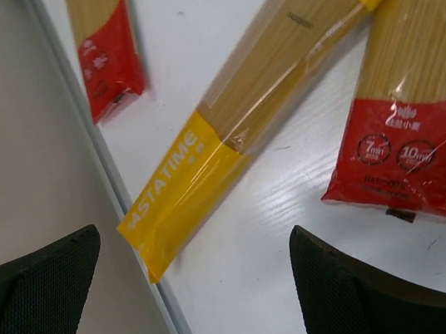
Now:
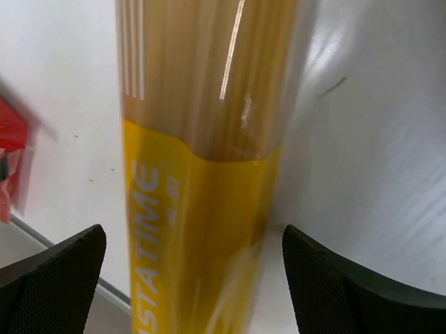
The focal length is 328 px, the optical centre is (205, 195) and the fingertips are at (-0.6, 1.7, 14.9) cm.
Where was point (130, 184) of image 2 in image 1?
[180, 138]
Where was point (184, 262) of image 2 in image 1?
[184, 182]
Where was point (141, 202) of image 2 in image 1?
[180, 148]
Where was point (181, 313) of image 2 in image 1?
[166, 207]
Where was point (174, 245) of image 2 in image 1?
[184, 173]
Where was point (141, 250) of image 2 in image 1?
[164, 170]
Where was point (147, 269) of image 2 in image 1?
[161, 181]
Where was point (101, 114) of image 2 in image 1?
[185, 100]
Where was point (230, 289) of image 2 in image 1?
[190, 208]
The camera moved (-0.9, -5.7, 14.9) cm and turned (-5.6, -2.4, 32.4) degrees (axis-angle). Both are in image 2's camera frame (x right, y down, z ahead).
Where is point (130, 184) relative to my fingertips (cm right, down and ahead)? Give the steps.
Match in image 1: (180, 138)
Lens distortion: small
Corrected for the turn = (180, 138) rotated by (5.6, 2.4, -32.4) degrees = (157, 125)
Disparity in y = 125 − 184 = -59 px
Pixels from centre = 125 − 195 = -70 px
Depth = (focal length × move down − pixels from centre × move ahead) ÷ disparity = (328 × (-5.7) − (-70) × 14.9) ÷ (-59) = (-1869.6 − (-1043)) ÷ (-59) = -826.6 ÷ (-59) = 14.0 cm
Right of the camera = (x − centre x) × depth ÷ focal length = (130 − 205) × 14.0 ÷ 328 = -3.2 cm
Down from the camera = (y − centre y) × depth ÷ focal length = (184 − 195) × 14.0 ÷ 328 = -0.5 cm
From the fingertips = (right, down, depth) − fingertips = (-3.2, -0.5, 14.0) − (-0.6, 1.7, 14.9) = (-2.6, -2.2, -0.9) cm
If I closed now, would that point be between the fingertips? no
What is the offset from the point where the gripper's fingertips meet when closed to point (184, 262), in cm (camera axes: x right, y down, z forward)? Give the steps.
Match in image 1: (184, 182)
Lens distortion: small
Corrected for the turn = (184, 182) rotated by (5.6, 2.4, -32.4) degrees = (184, 161)
Disparity in y = 161 − 262 = -101 px
Pixels from centre = 161 − 195 = -34 px
Depth = (focal length × move down − pixels from centre × move ahead) ÷ disparity = (328 × (-5.7) − (-34) × 14.9) ÷ (-101) = (-1869.6 − (-506.6)) ÷ (-101) = -1363 ÷ (-101) = 13.5 cm
Right of the camera = (x − centre x) × depth ÷ focal length = (184 − 205) × 13.5 ÷ 328 = -0.9 cm
Down from the camera = (y − centre y) × depth ÷ focal length = (262 − 195) × 13.5 ÷ 328 = 2.8 cm
From the fingertips = (right, down, depth) − fingertips = (-0.9, 2.8, 13.5) − (-0.6, 1.7, 14.9) = (-0.3, 1.1, -1.4) cm
If I closed now, would that point be between the fingertips? yes
